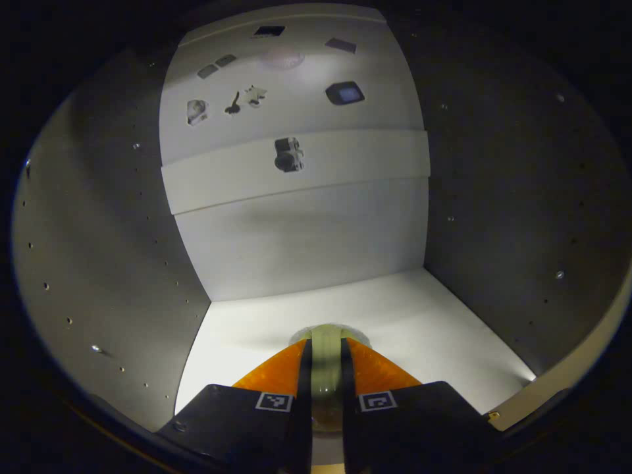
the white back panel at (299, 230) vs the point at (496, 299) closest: The point at (496, 299)
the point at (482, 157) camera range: 6.1 inches
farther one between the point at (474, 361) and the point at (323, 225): The point at (323, 225)
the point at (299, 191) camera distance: 10.0 inches
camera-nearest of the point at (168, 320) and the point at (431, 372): The point at (431, 372)
